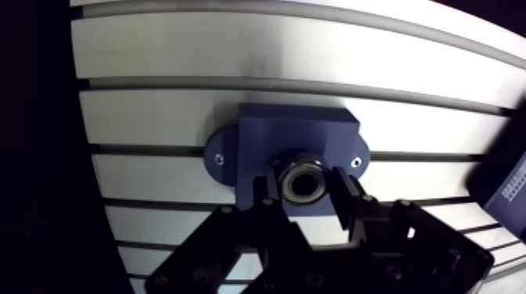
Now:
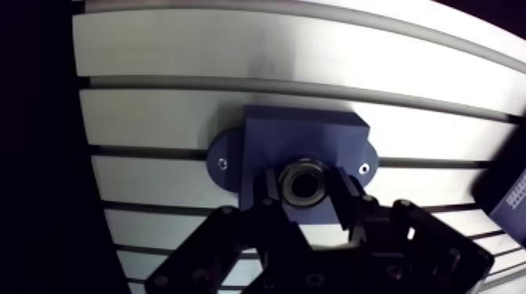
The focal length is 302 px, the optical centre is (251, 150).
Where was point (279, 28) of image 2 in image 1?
[270, 28]
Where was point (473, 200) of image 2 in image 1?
[467, 193]
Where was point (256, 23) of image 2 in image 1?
[247, 24]
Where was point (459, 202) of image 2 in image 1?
[454, 195]
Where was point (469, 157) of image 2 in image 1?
[462, 150]
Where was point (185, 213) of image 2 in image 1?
[184, 209]
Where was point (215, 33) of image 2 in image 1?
[208, 34]
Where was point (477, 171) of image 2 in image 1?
[471, 164]
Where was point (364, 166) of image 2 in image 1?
[356, 160]
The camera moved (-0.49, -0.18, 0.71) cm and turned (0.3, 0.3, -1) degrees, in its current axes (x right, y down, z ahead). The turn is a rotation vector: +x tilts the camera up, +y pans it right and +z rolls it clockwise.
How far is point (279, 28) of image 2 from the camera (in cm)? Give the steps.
In image 1: (270, 28)
Lens distortion: too large to triangulate
Depth ≈ 16.5 cm
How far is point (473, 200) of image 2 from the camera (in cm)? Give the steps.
In image 1: (467, 193)
Lens distortion: too large to triangulate
Depth ≈ 24.4 cm
